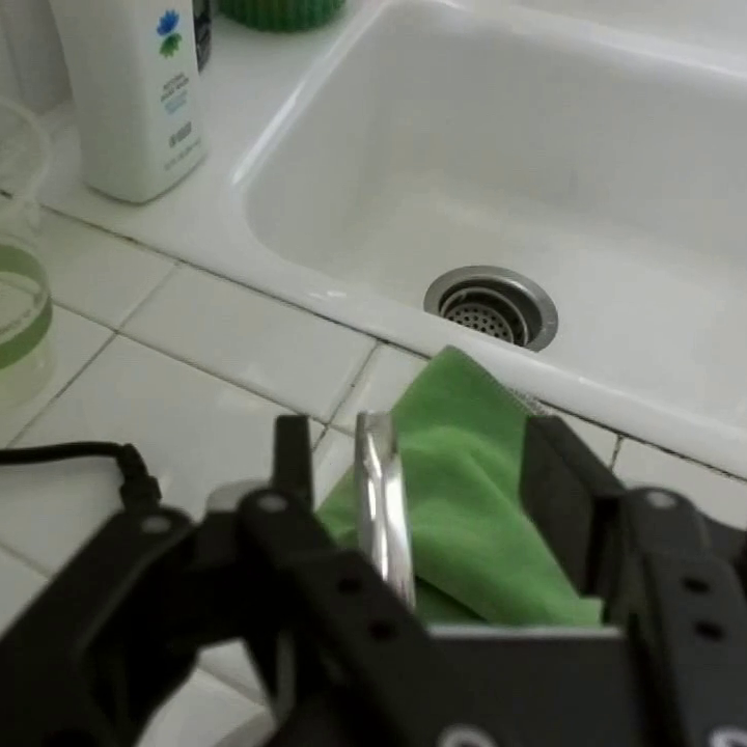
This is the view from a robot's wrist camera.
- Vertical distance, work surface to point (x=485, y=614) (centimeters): 3.2
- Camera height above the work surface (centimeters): 27.2
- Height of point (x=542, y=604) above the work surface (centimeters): 3.7
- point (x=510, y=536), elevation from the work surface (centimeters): 3.2
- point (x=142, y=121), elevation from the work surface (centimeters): 5.1
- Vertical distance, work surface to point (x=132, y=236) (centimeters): 0.0
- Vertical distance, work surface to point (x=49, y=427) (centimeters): 0.0
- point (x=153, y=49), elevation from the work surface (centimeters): 8.6
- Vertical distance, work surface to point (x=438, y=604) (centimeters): 2.9
